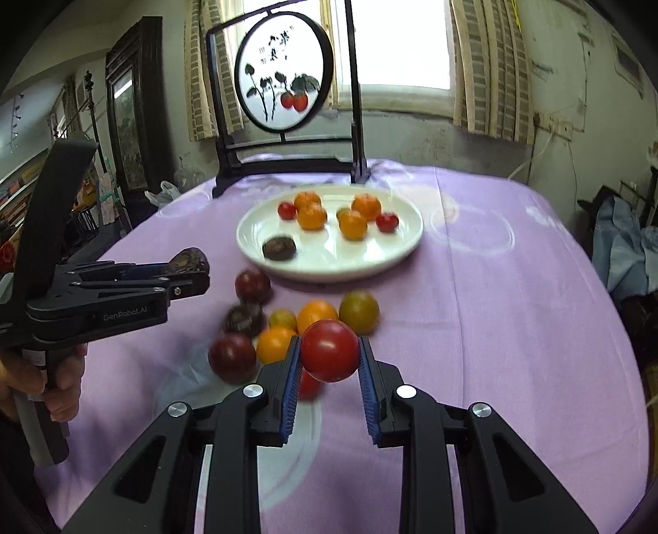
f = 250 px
Q: The red tomato and the dark fruit @ (190, 259): which one is nearer to the camera? Use a full sentence.
A: Looking at the red tomato and the dark fruit @ (190, 259), the camera sits closer to the red tomato.
Q: Please work out how wide the red tomato is. Use a full sentence.
A: The physical width of the red tomato comes out to 0.026 m.
Q: Estimate the true distance between the dark fruit @ (190, 259) and the green fruit @ (359, 311). Use a full sentence.
A: The real-world distance between the dark fruit @ (190, 259) and the green fruit @ (359, 311) is approximately 0.149 m.
